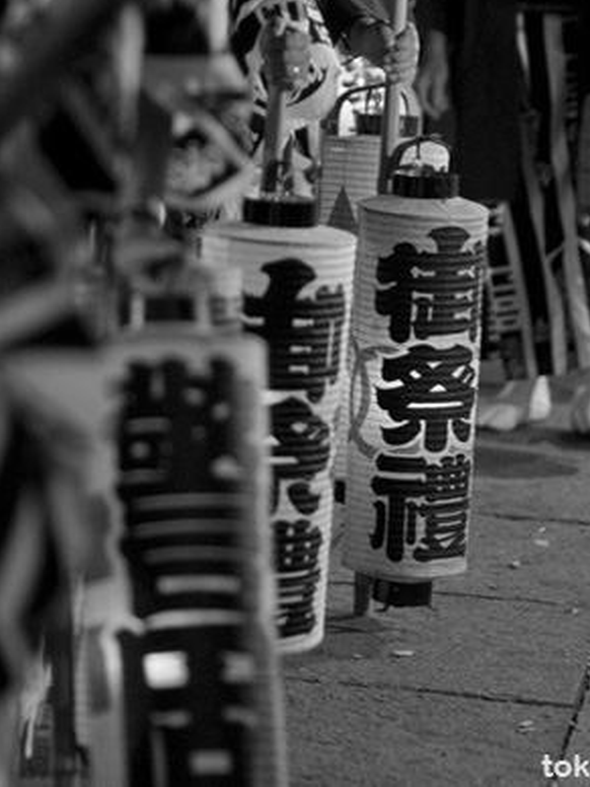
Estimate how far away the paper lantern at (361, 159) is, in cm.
561.7
